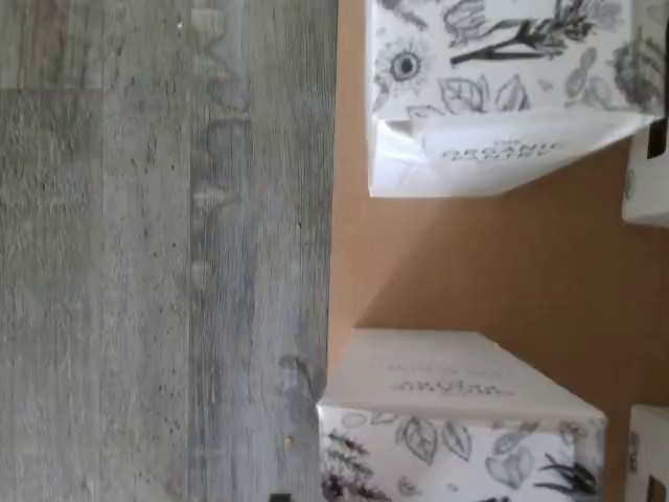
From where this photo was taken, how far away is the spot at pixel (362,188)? About 32.4 centimetres.
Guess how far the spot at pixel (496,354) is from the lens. About 23.2 centimetres.
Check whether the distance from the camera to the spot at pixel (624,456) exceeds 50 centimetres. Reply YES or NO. NO.
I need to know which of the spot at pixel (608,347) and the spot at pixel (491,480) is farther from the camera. The spot at pixel (608,347).
